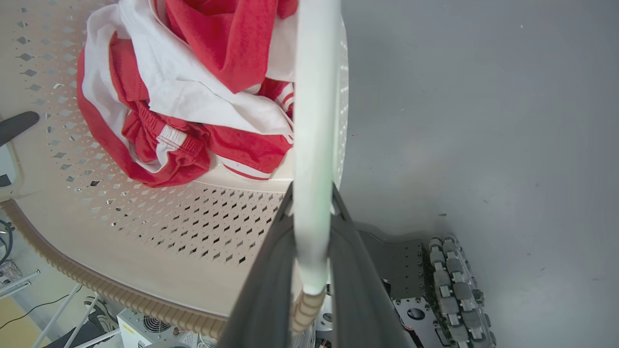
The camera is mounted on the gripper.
### What depth would a depth sensor at the camera report for pixel (383,112) in inches?
17.5

### What depth would a depth sensor at the camera report for pixel (101,89) in inches?
9.2

### What depth would a depth sensor at the camera report for pixel (222,40) in inches?
7.7

### What depth would a depth sensor at the camera report for pixel (99,180) in inches?
9.8

### What depth would a depth sensor at the camera report for pixel (130,24) in inches?
7.9

### What depth would a depth sensor at the camera report for pixel (226,130) in inches?
9.2

### How far is pixel (383,112) away from pixel (101,89) in inches?
16.1

